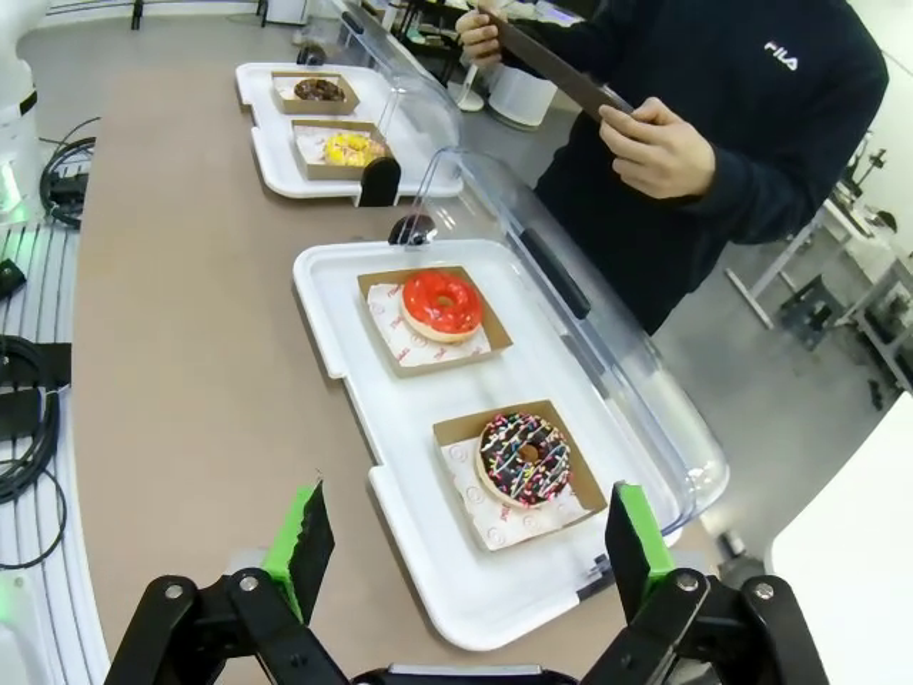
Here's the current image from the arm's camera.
Prompt: Scanning this photo from top to bottom, which of the red-glazed donut near column 442, row 306 or the chocolate donut near column 524, row 453 do you reach last?
Response: the chocolate donut

Prompt: Reading the image from its top edge downward, does the red-glazed donut near column 442, row 306 come after the chocolate donut near column 524, row 453?
Response: no

